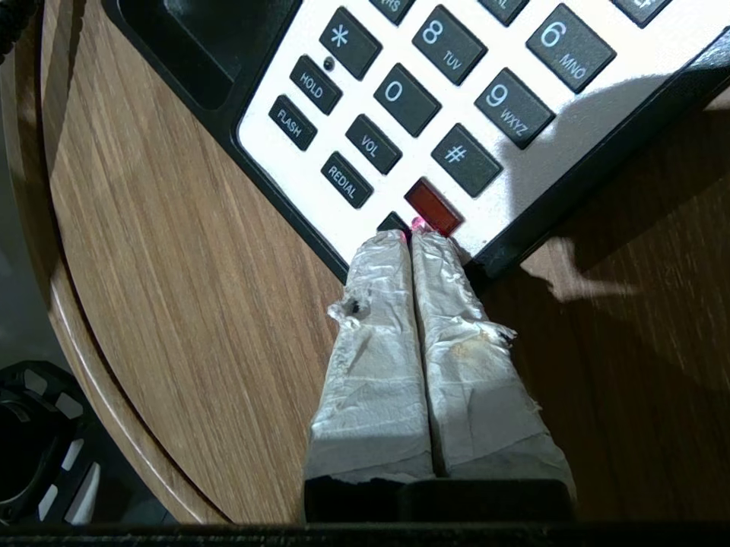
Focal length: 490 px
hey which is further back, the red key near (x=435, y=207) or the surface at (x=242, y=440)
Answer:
The surface at (x=242, y=440).
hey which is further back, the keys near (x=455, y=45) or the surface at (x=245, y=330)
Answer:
The surface at (x=245, y=330).
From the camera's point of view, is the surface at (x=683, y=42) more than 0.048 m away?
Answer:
Yes.
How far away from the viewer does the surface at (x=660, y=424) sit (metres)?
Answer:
0.136 m.
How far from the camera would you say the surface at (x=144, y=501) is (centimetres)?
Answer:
43.3 cm.
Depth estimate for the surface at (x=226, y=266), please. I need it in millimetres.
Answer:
190 mm.
